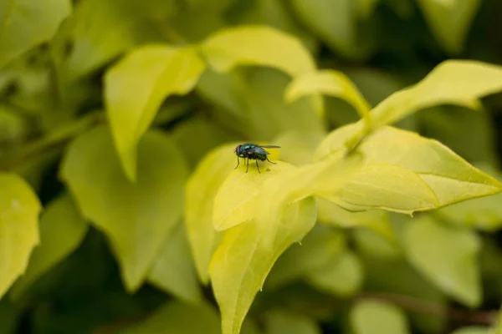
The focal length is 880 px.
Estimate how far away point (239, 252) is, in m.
0.165
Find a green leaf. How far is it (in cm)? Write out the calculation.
Location: (128, 199)
Endpoints: (101, 126), (153, 260)
Apparent size = √((153 - 101)² + (260 - 126)²) = 144 px
Actual size ≈ 3.6 cm
Distance from the camera = focal length · actual size / apparent size = 880 · 3.6 / 144 = 22.0 cm
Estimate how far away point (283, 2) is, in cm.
28.5
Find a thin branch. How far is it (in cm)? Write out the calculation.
Location: (434, 308)
Endpoints: (359, 295), (494, 320)
Apparent size = √((494 - 359)² + (320 - 295)²) = 137 px
Actual size ≈ 4.3 cm
Distance from the camera = focal length · actual size / apparent size = 880 · 4.3 / 137 = 27.6 cm
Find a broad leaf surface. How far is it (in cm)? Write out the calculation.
Location: (408, 163)
Endpoints: (316, 154), (500, 188)
Apparent size = √((500 - 316)² + (188 - 154)²) = 187 px
Actual size ≈ 3.6 cm
Distance from the camera = focal length · actual size / apparent size = 880 · 3.6 / 187 = 16.9 cm
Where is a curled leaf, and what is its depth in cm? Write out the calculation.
Location: (145, 93)
Endpoints: (115, 143), (175, 48)
Apparent size = √((175 - 115)² + (143 - 48)²) = 112 px
Actual size ≈ 2.7 cm
Distance from the camera = focal length · actual size / apparent size = 880 · 2.7 / 112 = 21.2 cm
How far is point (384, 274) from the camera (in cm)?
29.4
